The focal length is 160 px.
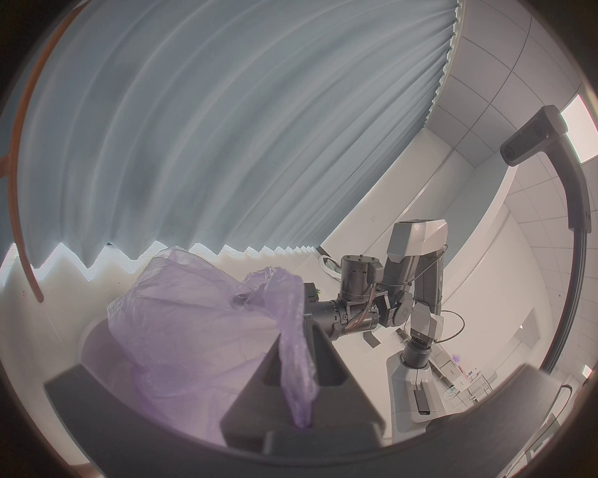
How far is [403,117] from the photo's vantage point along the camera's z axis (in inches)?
43.58

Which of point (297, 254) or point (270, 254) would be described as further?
point (297, 254)

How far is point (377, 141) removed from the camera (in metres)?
1.166

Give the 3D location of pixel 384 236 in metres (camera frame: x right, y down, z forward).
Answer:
(1.277, -0.049, 2.222)

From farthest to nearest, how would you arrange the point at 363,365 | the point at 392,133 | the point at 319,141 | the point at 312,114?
the point at 392,133, the point at 363,365, the point at 319,141, the point at 312,114

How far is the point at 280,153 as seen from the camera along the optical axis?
25.71 inches

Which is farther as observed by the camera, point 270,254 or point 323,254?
point 323,254

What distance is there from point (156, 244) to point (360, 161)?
1.490m

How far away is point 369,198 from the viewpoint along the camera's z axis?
224.0 cm

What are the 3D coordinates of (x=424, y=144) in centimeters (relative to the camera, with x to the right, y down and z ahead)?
(194.4, -148.0, 185.9)

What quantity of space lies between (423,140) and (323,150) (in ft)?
7.691

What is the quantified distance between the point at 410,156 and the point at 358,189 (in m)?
1.190

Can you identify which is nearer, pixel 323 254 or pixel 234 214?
pixel 234 214

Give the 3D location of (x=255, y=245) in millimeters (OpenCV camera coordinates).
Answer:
(-301, 38, 1115)

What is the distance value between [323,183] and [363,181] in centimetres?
88.5

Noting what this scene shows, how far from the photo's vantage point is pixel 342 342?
3.432 ft

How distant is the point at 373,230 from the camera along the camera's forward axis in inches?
89.03

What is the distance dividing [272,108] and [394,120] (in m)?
1.240

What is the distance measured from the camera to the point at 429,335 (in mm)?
302

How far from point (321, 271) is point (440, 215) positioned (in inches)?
78.36

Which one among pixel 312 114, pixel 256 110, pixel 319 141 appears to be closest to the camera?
pixel 256 110

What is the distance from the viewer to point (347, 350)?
1006 millimetres

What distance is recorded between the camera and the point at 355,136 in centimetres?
88.3
